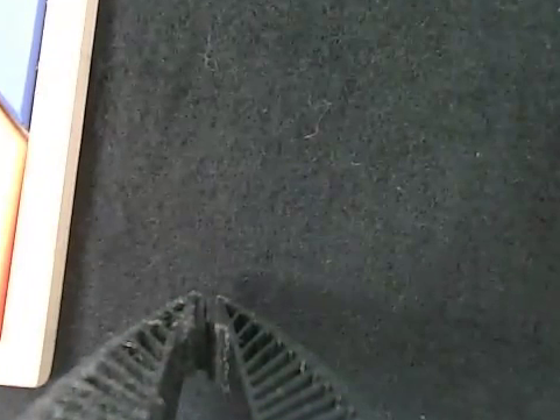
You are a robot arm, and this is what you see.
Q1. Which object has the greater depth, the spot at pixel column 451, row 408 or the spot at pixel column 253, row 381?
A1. the spot at pixel column 451, row 408

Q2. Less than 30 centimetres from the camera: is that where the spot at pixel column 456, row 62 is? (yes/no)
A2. yes

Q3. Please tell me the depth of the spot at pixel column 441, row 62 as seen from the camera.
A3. 14.3 centimetres

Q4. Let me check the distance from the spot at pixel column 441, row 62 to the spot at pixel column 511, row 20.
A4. 2.1 centimetres

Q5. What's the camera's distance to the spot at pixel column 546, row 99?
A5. 14.4 centimetres

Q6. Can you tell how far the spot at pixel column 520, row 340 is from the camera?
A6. 13.9 centimetres

